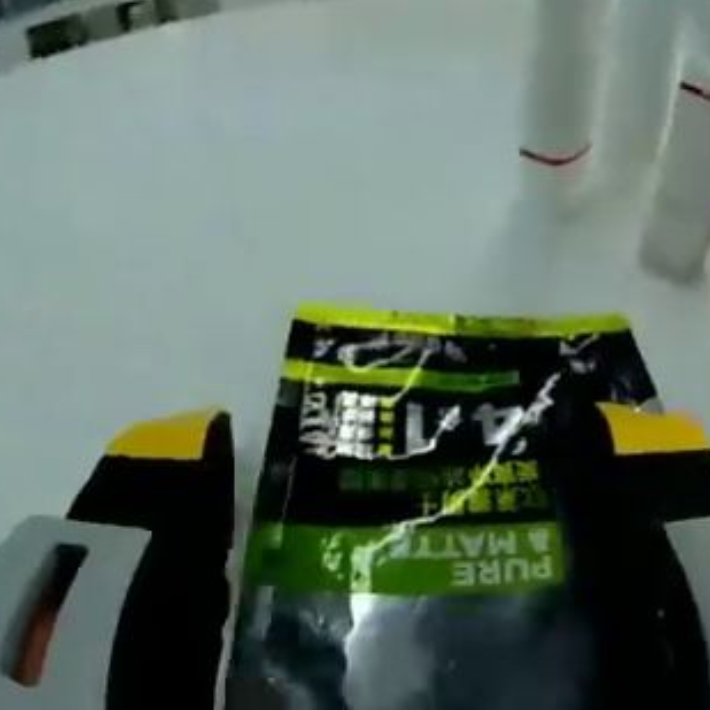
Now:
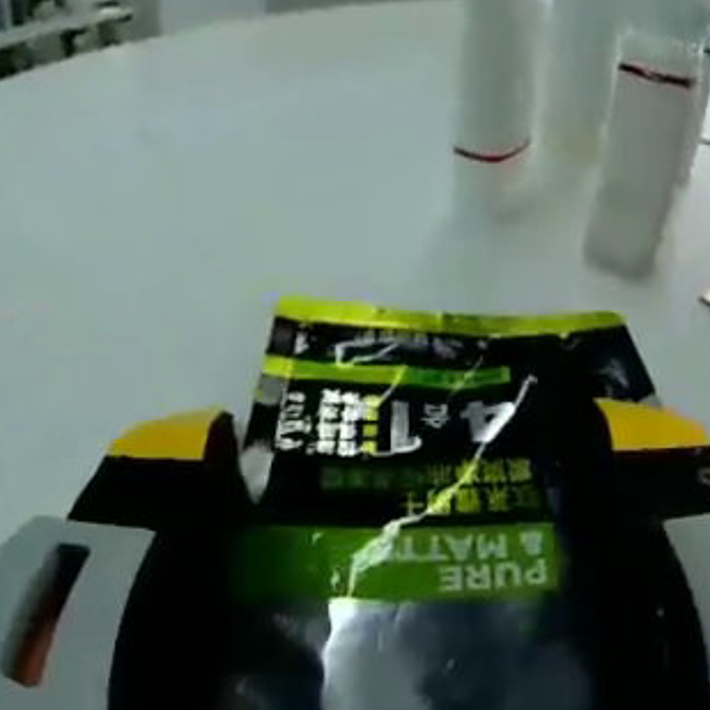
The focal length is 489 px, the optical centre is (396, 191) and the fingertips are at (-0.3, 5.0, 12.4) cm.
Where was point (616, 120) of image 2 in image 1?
[675, 128]
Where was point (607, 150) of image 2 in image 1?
[666, 152]
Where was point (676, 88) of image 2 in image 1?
out of view
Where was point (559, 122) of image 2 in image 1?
[620, 126]
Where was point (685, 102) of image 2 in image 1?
out of view
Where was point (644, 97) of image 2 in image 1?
[701, 115]
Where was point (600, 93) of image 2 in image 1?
[661, 97]
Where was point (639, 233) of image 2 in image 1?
[692, 239]
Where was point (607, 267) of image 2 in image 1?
[661, 271]
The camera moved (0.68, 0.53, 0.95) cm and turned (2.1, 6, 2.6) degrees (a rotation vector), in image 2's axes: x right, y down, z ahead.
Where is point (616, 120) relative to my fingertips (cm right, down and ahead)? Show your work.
Same point in image 1: (675, 128)
Lens distortion: too large to triangulate
Estimated depth: about 16.2 cm
Right of the camera: about 8.0 cm
Down from the camera: about -2.6 cm
Offset = (right, down, depth) - fingertips = (8.0, -2.6, 16.2) - (-0.3, 5.0, 12.4) = (8.3, -7.6, 3.8) cm
Between the fingers? no
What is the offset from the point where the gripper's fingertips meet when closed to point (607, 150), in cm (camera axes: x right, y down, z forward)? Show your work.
Same point in image 1: (666, 152)
Lens distortion: too large to triangulate
Estimated depth: about 17.0 cm
Right of the camera: about 7.9 cm
Down from the camera: about -1.5 cm
Offset = (right, down, depth) - fingertips = (7.9, -1.5, 17.0) - (-0.3, 5.0, 12.4) = (8.2, -6.5, 4.6) cm
Between the fingers? no
